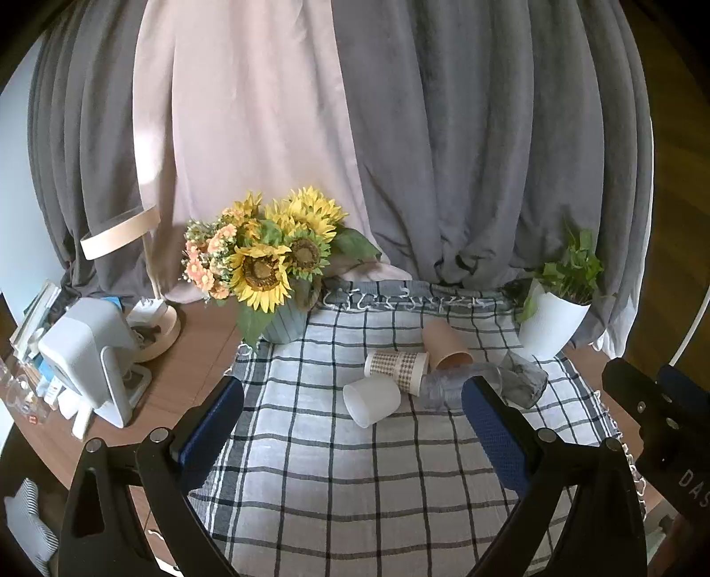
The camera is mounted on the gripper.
far object the point at x=340, y=458 vs the point at x=336, y=114: the point at x=336, y=114
measured distance the point at x=489, y=125 to the point at x=459, y=351: 16.8 inches
line length the point at x=336, y=114 to the point at x=465, y=230: 14.1 inches
the point at x=374, y=95 distance to camera: 15.0 inches
the point at x=465, y=230 camera range: 20.8 inches
3D dist the point at x=251, y=112 to the point at x=374, y=95: 8.9 inches
